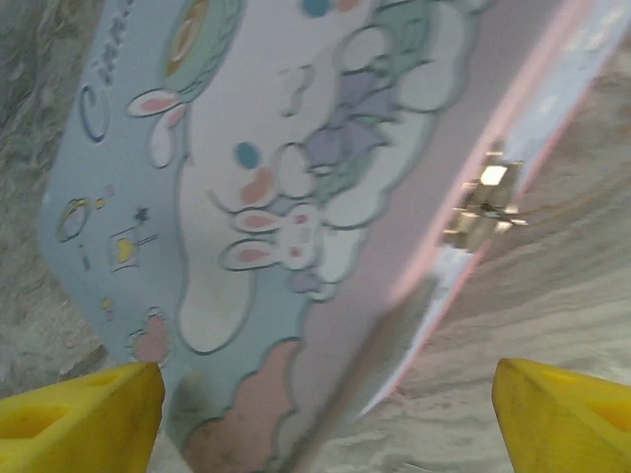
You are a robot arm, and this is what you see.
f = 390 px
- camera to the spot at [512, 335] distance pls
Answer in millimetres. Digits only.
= 123
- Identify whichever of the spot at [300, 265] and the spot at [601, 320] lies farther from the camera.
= spot at [601, 320]
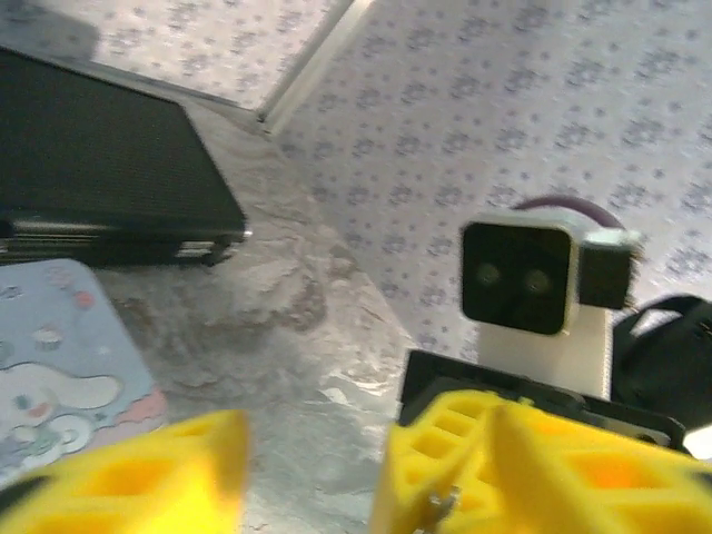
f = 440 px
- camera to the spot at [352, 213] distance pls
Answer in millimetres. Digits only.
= 827
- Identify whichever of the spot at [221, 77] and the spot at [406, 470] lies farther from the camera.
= spot at [221, 77]
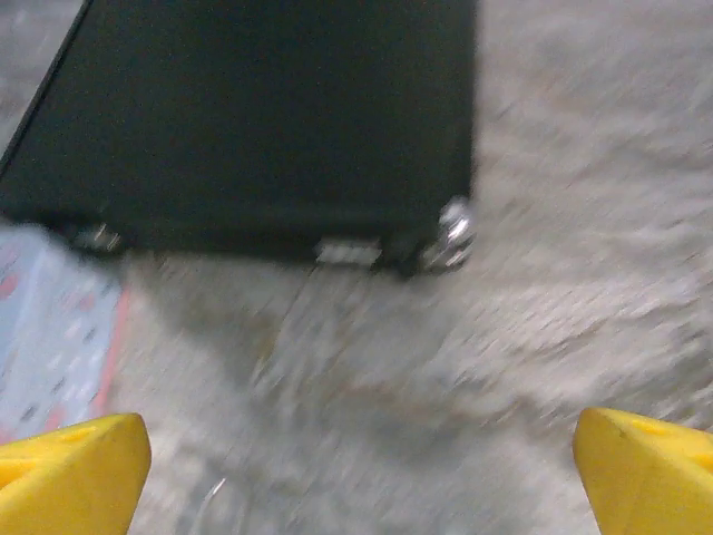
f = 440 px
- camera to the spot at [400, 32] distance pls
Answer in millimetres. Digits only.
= 262
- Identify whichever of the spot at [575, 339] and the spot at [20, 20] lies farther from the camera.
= spot at [20, 20]
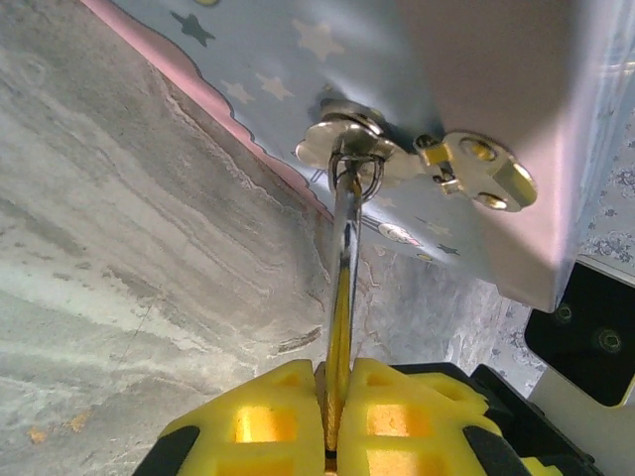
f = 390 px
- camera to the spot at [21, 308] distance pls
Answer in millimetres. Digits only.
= 71
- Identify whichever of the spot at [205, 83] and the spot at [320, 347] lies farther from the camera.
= spot at [320, 347]
